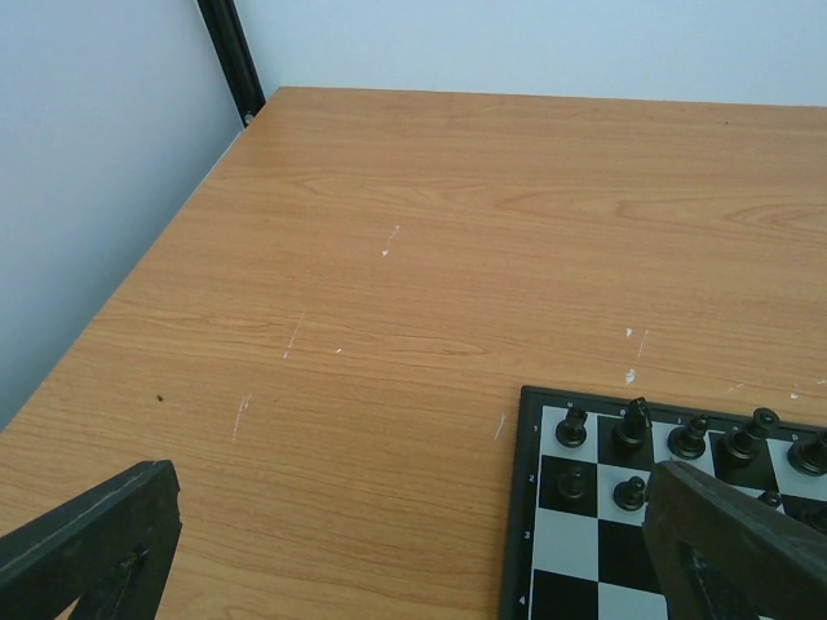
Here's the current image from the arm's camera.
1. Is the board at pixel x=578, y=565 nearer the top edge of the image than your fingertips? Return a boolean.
false
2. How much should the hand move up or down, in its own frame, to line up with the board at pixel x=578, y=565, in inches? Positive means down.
+6.0
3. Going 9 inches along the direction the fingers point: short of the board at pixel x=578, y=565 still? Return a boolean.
false
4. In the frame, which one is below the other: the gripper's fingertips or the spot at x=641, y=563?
the spot at x=641, y=563
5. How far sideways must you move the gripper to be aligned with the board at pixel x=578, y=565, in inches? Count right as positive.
+3.3
